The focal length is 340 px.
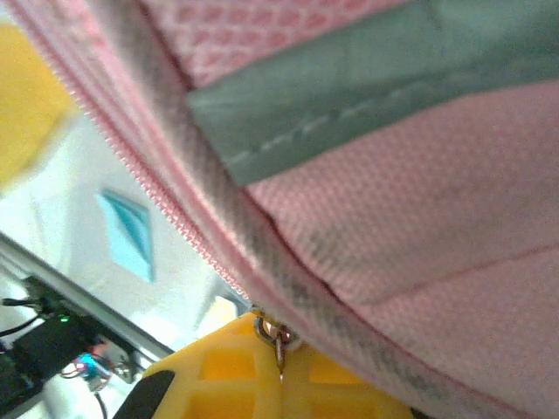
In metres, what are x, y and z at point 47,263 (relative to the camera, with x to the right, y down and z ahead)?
(-0.280, 0.065, 0.413)

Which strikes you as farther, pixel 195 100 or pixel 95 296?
pixel 95 296

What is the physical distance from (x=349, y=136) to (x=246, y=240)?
0.84 inches

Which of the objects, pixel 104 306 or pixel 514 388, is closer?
pixel 514 388

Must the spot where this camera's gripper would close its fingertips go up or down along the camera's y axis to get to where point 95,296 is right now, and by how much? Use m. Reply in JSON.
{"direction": "down", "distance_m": 0.064}

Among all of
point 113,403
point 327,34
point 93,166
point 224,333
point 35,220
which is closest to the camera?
point 327,34

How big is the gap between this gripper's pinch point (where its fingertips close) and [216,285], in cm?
17.7

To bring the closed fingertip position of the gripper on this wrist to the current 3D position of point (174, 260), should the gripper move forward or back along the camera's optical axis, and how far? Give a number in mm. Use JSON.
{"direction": "forward", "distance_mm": 185}

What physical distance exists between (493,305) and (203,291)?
246 millimetres

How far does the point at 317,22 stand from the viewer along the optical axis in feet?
0.147

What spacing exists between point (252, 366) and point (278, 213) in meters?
0.036

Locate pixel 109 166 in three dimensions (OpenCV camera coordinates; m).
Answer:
(-0.133, -0.034, 0.269)

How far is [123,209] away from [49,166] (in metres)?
0.107

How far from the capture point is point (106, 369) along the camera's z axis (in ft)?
1.443

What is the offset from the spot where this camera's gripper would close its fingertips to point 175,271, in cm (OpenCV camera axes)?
(-8.7, 1.8, 19.0)

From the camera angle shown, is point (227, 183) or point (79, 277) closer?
point (227, 183)

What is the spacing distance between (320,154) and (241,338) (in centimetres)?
4.7

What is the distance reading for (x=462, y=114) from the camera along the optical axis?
4.6 centimetres

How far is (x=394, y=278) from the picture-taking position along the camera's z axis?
0.053 meters

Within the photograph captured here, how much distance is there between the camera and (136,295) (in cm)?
33.4

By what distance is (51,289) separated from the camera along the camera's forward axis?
43.4 centimetres

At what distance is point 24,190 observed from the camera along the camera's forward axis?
14.32 inches

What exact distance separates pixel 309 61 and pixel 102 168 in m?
0.271

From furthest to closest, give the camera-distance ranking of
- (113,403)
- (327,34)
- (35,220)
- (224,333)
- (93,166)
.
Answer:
(113,403)
(35,220)
(93,166)
(224,333)
(327,34)

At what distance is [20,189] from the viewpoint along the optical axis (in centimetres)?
36.8

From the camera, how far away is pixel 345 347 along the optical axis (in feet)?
0.178

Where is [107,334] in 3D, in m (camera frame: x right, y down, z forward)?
(-0.200, 0.147, 0.400)
